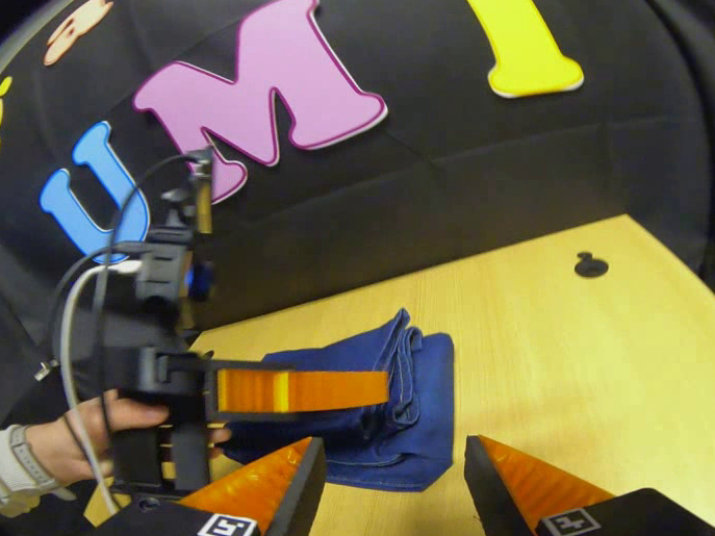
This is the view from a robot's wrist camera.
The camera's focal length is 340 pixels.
- Is pixel (374, 85) more in the foreground than pixel (398, 434)?
- no
- Is pixel (308, 137) more in the foreground than pixel (541, 469)?
- no
- Is pixel (565, 462) more in the foreground than pixel (558, 252)?
- yes
- Please give distance of pixel (308, 137) from pixel (374, 85). Use cm.
- ~14.0 centimetres
- Report the depth value at pixel (207, 110). Use cm.
- Depth: 48.0 centimetres.
- How far is pixel (558, 252) from pixel (565, 462) (cm)?
- Straight line: 38.9 centimetres.
- If you stretched a string from pixel (541, 469) straight to pixel (207, 110), how long would it be (cm)?
- They're about 65.1 centimetres apart.
